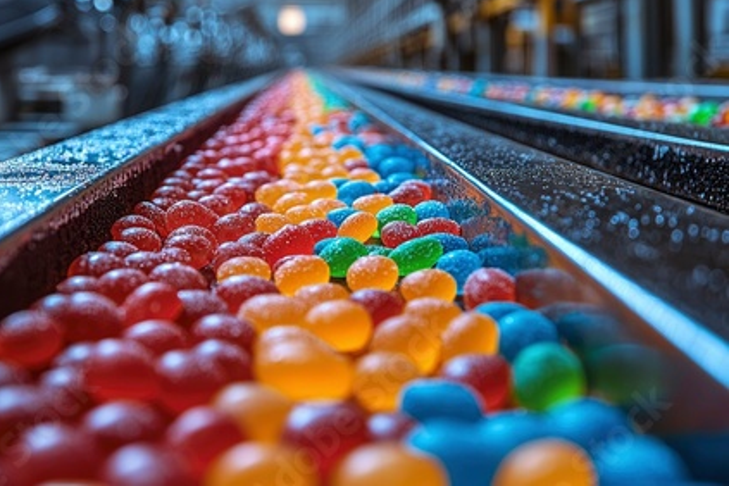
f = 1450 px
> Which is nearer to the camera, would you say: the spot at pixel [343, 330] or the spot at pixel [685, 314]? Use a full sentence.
Comparing the spot at pixel [343, 330] with the spot at pixel [685, 314], the nearer to the camera is the spot at pixel [685, 314].
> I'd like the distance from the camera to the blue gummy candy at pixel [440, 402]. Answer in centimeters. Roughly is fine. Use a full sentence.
From the viewpoint of this photo, the blue gummy candy at pixel [440, 402] is 32 centimetres away.
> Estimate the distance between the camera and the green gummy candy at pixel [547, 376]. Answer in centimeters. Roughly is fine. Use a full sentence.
The green gummy candy at pixel [547, 376] sits 33 centimetres from the camera.
